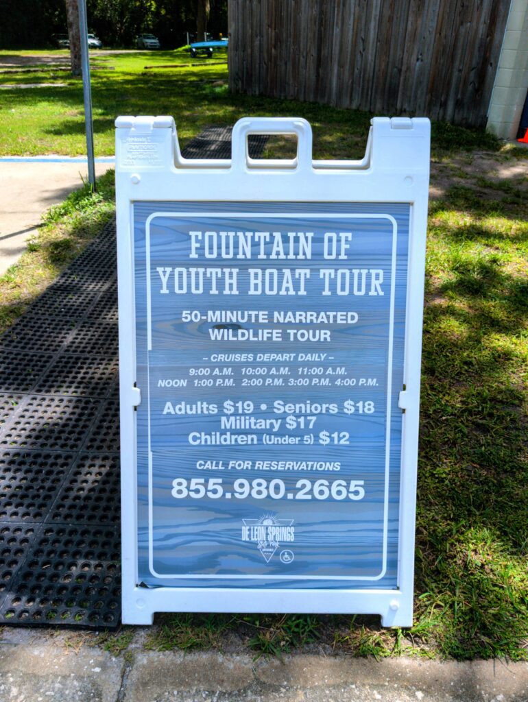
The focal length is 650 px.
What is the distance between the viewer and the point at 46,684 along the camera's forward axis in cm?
190

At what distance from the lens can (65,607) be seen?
214cm

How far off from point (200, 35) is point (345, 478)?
102ft

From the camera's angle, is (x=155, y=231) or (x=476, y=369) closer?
(x=155, y=231)

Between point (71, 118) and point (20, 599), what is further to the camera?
point (71, 118)

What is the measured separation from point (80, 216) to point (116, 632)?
13.6 feet

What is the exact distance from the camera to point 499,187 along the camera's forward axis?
6.42 meters

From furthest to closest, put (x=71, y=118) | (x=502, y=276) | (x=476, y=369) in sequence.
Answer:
(x=71, y=118) → (x=502, y=276) → (x=476, y=369)

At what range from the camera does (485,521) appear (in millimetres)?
2525

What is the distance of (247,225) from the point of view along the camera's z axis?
195 centimetres

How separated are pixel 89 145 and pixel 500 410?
406cm

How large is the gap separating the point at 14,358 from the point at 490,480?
257 cm

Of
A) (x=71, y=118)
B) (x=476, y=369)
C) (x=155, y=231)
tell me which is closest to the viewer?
(x=155, y=231)

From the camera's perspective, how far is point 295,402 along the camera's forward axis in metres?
2.04

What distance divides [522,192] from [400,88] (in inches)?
147

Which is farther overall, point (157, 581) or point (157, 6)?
point (157, 6)

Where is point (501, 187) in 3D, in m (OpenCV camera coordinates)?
(2.36, -1.62, 6.42)

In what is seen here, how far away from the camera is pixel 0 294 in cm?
430

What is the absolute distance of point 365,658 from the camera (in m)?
2.01

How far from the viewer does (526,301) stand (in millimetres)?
4164

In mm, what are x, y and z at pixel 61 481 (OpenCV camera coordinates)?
(-847, 546, 2705)

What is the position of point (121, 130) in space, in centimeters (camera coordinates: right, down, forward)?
(-41, -64, 189)

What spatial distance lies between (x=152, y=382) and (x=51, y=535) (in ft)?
2.77
